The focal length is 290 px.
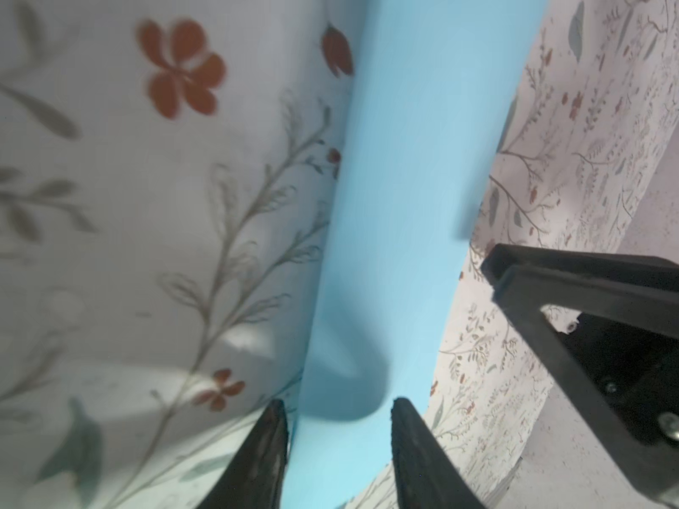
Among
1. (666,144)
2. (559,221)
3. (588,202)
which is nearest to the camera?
(559,221)

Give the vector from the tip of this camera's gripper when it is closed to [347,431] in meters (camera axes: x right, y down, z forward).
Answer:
(0.003, 0.016, 0.020)

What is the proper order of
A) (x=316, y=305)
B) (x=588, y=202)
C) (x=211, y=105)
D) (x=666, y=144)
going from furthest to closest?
(x=666, y=144), (x=588, y=202), (x=316, y=305), (x=211, y=105)

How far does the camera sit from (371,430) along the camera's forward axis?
12.2cm

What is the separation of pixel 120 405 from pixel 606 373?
172 mm

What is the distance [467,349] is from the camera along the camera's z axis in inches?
8.13

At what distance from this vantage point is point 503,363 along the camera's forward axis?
11.06 inches

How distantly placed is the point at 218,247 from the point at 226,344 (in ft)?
0.092

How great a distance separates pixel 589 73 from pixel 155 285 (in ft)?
0.862

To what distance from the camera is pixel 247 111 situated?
6.7cm

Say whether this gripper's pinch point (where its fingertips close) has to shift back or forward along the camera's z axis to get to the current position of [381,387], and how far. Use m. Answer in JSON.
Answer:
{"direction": "forward", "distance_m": 0.023}

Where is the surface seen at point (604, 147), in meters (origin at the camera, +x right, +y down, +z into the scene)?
(0.245, -0.092, 0.259)

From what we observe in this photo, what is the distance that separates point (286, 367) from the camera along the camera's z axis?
101mm

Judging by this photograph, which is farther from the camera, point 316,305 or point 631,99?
point 631,99

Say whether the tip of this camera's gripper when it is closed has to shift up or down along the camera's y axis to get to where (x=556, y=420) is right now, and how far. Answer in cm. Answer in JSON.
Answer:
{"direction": "down", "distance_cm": 27.4}

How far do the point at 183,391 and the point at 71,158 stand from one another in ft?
0.195

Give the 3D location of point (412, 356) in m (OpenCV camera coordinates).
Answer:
(0.033, 0.043, 0.129)

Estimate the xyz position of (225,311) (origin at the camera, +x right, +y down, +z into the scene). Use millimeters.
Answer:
(-32, 15, 80)

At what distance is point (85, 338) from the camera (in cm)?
6.2

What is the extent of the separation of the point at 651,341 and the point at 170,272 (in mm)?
166

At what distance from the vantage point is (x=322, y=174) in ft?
0.278

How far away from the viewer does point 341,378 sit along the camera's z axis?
0.106m

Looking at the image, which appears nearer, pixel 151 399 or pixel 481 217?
pixel 151 399

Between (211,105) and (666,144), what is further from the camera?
(666,144)

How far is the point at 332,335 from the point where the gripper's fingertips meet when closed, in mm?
24

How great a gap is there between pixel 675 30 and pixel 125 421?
50.2 centimetres

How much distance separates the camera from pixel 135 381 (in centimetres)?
7.1
